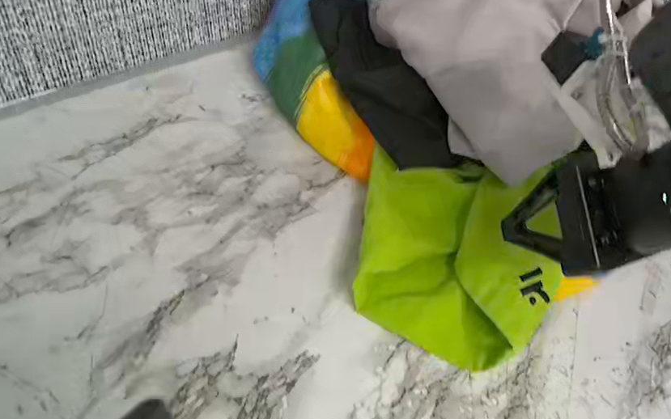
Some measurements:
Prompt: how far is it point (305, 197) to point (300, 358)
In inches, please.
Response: ~5.3 in

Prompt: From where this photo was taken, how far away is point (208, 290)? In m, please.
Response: ~0.434 m

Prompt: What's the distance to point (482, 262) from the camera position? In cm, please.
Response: ~43.0 cm

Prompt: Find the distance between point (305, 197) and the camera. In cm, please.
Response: ~49.3 cm

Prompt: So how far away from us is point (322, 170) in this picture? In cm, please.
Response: ~51.4 cm

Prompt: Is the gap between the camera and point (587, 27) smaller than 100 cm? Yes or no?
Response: Yes

